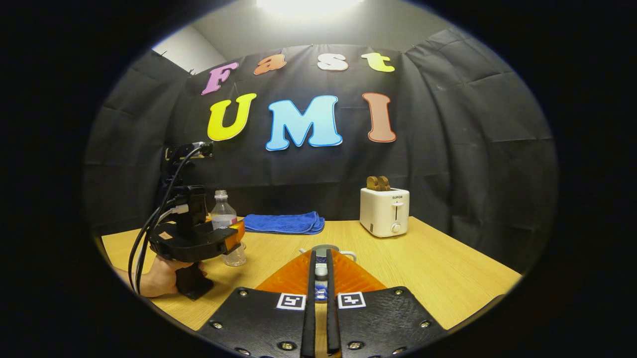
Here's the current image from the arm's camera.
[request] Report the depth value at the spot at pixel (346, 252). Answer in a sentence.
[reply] The spot at pixel (346, 252) lies at roughly 28.3cm from the camera.
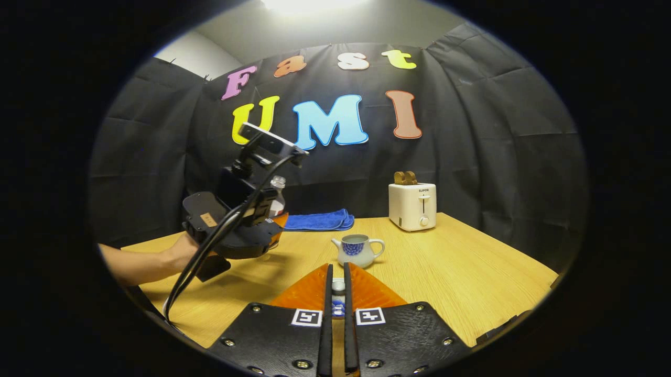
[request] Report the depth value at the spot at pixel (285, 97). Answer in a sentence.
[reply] The spot at pixel (285, 97) lies at roughly 74.4cm from the camera.
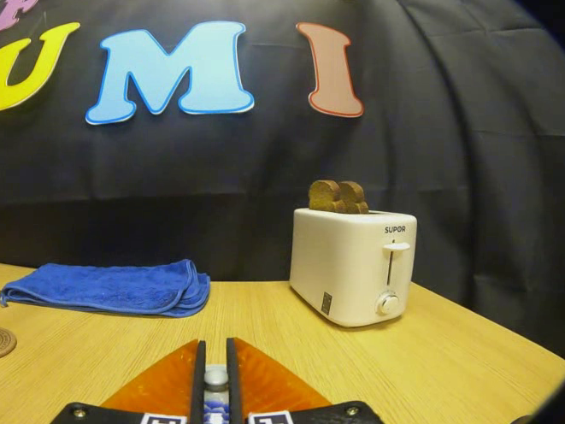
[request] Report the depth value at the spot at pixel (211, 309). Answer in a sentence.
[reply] The spot at pixel (211, 309) lies at roughly 37.7cm from the camera.
